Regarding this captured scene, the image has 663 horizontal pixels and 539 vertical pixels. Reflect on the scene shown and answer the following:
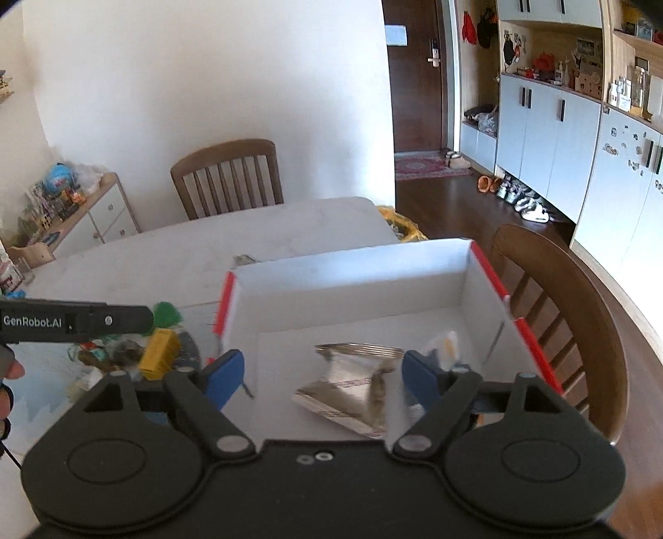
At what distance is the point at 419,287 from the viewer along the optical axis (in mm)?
366

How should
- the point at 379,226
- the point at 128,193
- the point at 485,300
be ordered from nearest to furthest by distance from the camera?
1. the point at 485,300
2. the point at 379,226
3. the point at 128,193

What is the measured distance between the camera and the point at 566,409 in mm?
61

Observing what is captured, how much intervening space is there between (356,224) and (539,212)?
1.902 m

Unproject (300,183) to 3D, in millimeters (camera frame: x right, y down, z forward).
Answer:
(-114, -454, 1357)

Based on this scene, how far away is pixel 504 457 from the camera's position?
0.153 ft

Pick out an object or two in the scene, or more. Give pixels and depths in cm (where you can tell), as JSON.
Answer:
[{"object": "crumpled silver foil packet", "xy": [352, 386], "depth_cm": 28.9}, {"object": "low sideboard", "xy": [83, 216], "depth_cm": 89.8}, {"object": "yellow carton", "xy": [160, 353], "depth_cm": 35.2}, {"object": "wooden chair", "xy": [551, 299]}]

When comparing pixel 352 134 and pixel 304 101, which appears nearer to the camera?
pixel 304 101

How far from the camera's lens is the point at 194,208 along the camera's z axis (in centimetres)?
124.1

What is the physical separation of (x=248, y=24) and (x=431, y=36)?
87.28 inches

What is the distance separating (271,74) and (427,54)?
214.6cm

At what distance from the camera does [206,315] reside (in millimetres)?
442

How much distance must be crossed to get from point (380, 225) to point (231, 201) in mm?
928

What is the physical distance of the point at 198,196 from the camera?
1.239 metres

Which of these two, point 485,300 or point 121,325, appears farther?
point 485,300

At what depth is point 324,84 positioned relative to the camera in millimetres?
1075

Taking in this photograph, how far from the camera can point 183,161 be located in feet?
3.590

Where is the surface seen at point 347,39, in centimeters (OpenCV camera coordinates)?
(8.5, -97.5, 94.9)
